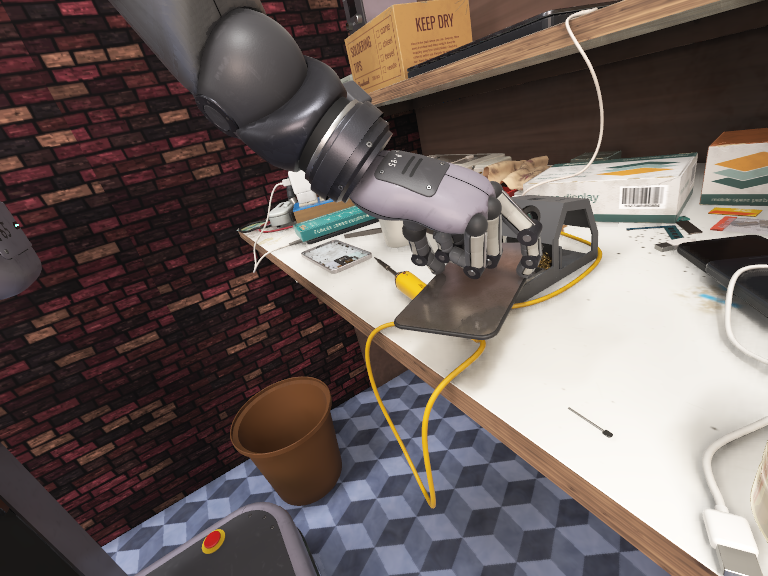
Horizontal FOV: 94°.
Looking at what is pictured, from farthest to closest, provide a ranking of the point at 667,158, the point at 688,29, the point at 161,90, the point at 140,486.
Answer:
the point at 140,486 → the point at 161,90 → the point at 688,29 → the point at 667,158

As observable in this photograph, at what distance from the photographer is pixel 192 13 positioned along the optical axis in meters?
0.173

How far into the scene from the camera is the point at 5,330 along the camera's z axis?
0.835m

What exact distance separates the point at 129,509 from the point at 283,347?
65.1 centimetres

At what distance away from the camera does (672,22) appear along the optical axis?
49.2cm

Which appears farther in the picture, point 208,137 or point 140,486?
point 140,486

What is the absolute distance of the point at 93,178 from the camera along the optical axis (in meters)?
0.844

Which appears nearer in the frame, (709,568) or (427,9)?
(709,568)

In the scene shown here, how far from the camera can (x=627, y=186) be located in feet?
1.499

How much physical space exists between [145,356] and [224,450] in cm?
42.4

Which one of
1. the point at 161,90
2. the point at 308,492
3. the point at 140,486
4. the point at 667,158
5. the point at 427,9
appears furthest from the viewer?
the point at 140,486

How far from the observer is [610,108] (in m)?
0.723

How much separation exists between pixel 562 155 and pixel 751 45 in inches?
13.37

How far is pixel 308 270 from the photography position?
585 millimetres

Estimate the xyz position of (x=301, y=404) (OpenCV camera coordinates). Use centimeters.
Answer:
(-27.0, 38.1, 117.6)

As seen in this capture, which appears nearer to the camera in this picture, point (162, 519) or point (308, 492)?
point (308, 492)

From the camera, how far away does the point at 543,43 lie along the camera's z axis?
484 mm

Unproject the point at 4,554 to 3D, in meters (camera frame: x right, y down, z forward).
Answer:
(-0.455, 0.319, 0.431)

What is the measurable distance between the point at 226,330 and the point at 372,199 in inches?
39.88

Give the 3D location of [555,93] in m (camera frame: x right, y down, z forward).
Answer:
(0.382, -0.434, 0.802)

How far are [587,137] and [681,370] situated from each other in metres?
0.703

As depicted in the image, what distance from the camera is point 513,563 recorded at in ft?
2.670

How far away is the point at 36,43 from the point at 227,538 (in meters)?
1.100
